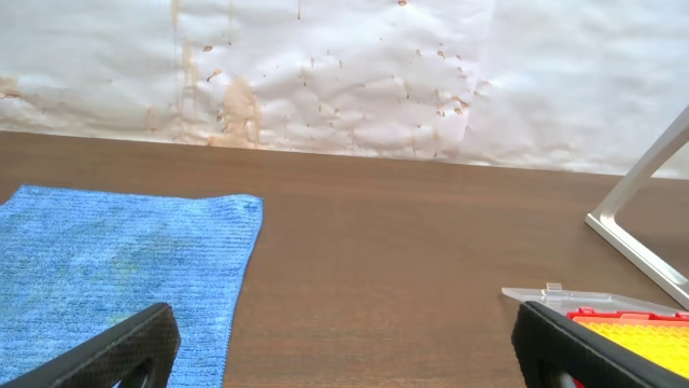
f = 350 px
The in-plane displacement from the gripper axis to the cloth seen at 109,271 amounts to 8.7 in to the left and 5.2 in down.
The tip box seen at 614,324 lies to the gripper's right.
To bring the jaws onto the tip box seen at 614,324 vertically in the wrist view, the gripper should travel 4.9 in down.
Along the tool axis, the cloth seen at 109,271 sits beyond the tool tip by 6.7 in.
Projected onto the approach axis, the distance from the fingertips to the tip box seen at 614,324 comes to 5.0 in.
